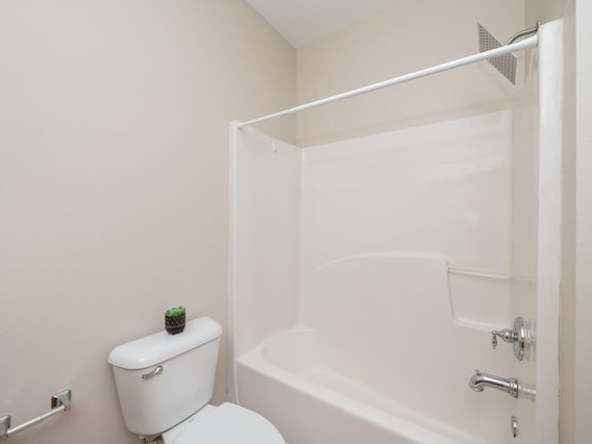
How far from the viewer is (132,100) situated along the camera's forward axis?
0.99 m

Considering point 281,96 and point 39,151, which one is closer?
point 39,151

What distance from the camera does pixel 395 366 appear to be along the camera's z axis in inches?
59.3

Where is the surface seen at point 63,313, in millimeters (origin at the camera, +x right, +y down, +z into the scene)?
(-767, 300, 816)

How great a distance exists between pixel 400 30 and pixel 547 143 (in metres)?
1.33

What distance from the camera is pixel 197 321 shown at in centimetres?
116

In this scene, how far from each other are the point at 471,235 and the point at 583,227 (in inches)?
34.2

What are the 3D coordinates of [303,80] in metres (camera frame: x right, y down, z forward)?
(0.06, -1.11, 1.95)

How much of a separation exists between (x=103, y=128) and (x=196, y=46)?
0.65m

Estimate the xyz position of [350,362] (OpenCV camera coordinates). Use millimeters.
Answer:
(360, 927, 1642)

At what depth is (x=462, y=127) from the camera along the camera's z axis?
137 centimetres

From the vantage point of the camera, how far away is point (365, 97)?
169 cm

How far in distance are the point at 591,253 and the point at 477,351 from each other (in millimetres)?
1024

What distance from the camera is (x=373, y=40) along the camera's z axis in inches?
64.7

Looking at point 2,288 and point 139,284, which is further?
point 139,284

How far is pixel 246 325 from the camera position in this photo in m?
1.43

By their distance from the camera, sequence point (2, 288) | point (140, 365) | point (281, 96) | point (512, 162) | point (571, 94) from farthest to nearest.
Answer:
point (281, 96), point (512, 162), point (140, 365), point (2, 288), point (571, 94)

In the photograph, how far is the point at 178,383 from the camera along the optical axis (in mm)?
967

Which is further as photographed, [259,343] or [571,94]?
[259,343]

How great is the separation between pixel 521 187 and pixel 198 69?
1563 millimetres

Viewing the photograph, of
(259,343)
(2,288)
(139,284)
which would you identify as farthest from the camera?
(259,343)

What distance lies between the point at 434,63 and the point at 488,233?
103cm

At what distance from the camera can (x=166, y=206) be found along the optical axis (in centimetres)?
110
